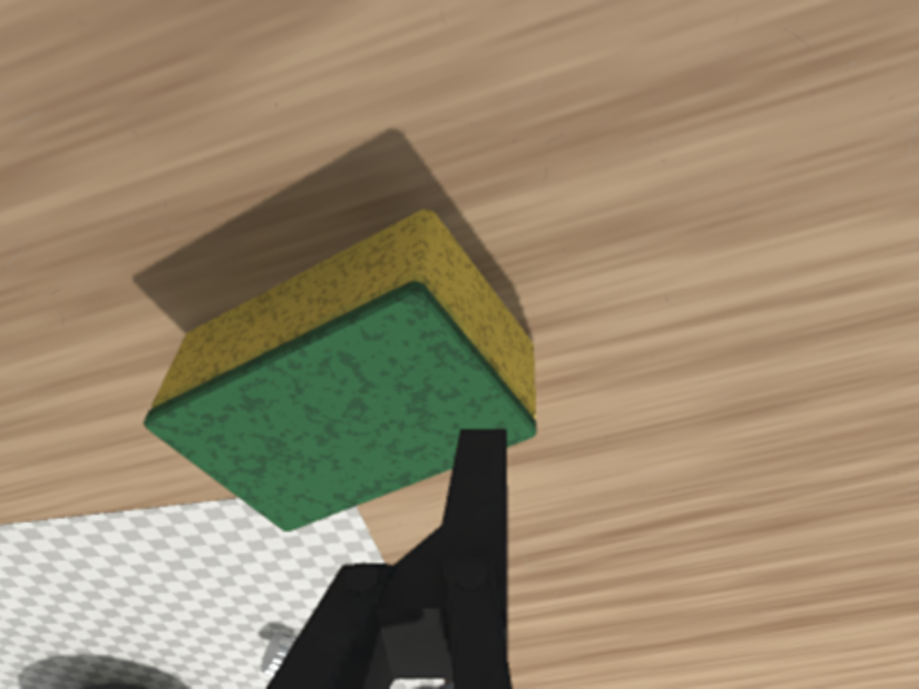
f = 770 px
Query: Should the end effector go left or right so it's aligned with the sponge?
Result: left
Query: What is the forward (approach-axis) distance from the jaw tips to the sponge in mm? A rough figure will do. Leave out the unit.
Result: 61
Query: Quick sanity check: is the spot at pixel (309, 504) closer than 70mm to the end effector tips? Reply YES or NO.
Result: NO
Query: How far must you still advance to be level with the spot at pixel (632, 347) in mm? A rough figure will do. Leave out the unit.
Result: 101
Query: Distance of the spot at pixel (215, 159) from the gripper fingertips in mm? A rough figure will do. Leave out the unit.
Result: 161
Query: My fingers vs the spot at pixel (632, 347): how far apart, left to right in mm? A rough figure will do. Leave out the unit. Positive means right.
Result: -3
